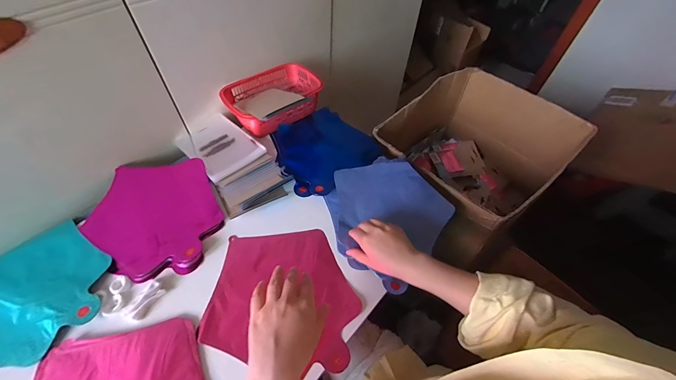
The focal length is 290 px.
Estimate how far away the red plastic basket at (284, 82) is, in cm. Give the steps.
Edge pixels: (234, 116), (317, 76)
Physical size ≈ 21.6 cm
Apparent size = sqrt((317 - 234)^2 + (116 - 76)^2) = 92 px
Distance from the camera = focal length * physical size / apparent size = 290 * 21.6 / 92 = 68.1 cm
